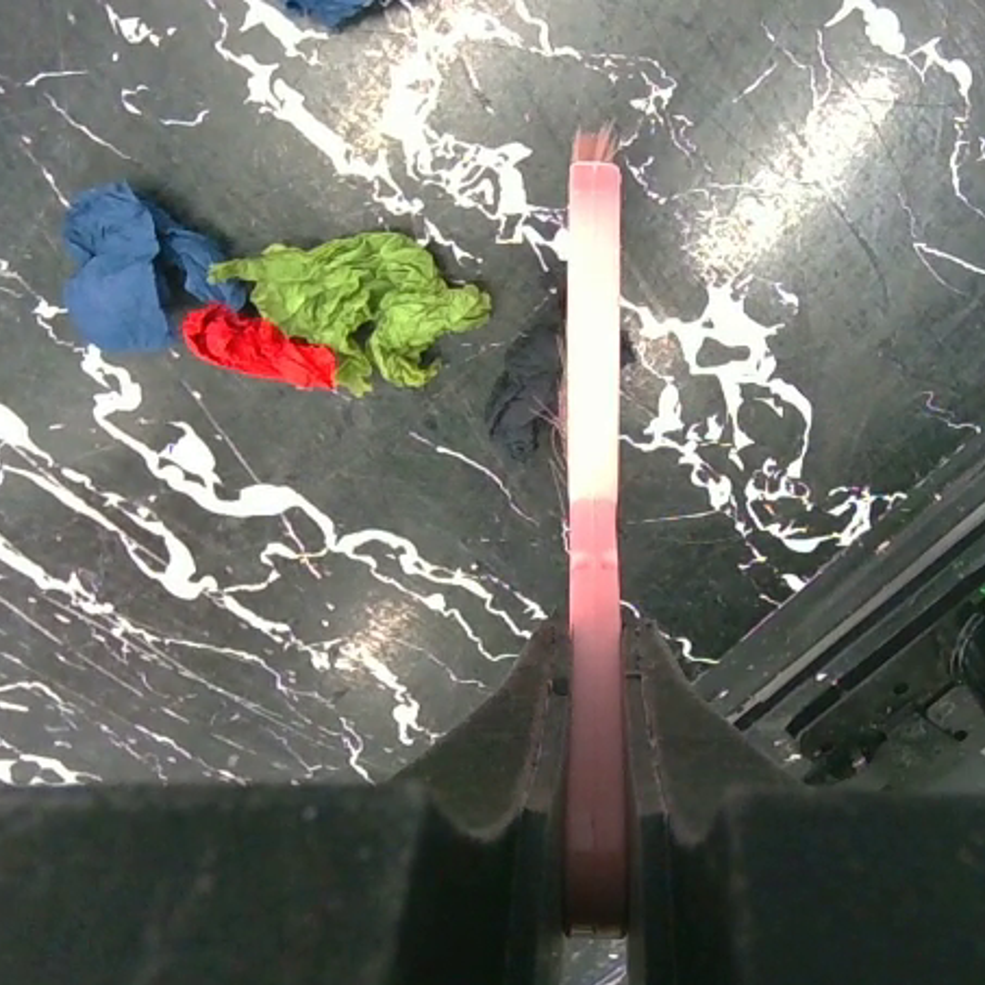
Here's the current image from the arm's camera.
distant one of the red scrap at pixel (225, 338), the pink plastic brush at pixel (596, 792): The red scrap.
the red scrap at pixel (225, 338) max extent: 4.5cm.
